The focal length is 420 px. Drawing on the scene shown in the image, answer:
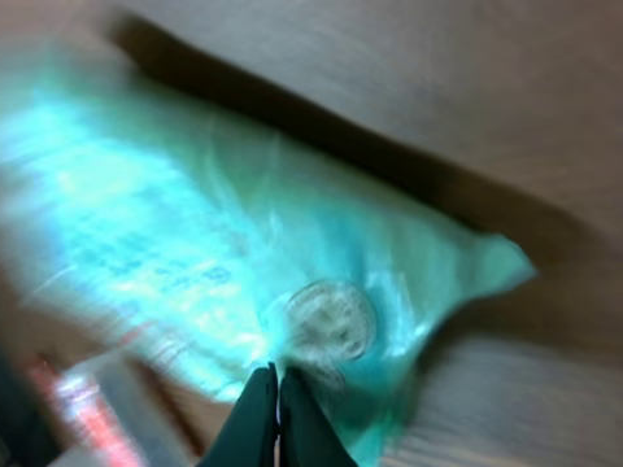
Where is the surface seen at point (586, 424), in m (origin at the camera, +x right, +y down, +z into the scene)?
(0.051, 0.036, 0.082)

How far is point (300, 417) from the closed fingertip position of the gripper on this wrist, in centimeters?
2.7

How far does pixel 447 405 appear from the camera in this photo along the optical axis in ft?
0.323

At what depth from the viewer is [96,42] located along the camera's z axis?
0.112 meters

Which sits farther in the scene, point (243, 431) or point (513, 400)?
point (513, 400)

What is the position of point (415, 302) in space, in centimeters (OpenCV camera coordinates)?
(2.1, 1.4, 8.6)

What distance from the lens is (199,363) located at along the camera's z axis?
0.504 feet

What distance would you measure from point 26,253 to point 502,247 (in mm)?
241

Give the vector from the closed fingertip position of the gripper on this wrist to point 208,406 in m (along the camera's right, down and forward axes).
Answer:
(-0.035, 0.037, 0.076)

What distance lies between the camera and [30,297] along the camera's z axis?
0.254 m

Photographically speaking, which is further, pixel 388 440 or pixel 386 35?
pixel 388 440

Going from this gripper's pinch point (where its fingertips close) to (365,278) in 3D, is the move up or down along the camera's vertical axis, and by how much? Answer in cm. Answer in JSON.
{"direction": "up", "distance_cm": 2.5}

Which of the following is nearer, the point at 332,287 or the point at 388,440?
the point at 332,287

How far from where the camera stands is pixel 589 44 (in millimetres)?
58

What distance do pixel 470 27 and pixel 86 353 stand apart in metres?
0.248

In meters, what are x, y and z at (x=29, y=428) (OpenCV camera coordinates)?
(-0.304, 0.211, 0.427)

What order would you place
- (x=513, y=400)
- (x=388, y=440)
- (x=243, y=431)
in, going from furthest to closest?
(x=388, y=440) → (x=513, y=400) → (x=243, y=431)

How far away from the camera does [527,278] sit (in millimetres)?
75

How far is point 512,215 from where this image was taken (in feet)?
0.237

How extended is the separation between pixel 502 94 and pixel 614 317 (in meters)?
0.040

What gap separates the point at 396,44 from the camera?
71 millimetres

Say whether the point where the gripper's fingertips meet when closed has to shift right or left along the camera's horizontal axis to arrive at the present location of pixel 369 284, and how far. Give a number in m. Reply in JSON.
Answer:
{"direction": "right", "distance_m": 0.019}

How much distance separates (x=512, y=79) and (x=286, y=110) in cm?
4.2

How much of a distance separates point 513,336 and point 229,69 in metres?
0.079

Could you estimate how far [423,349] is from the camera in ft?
0.310

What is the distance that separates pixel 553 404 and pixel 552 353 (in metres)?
0.012

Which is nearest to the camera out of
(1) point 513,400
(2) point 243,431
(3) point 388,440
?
(2) point 243,431
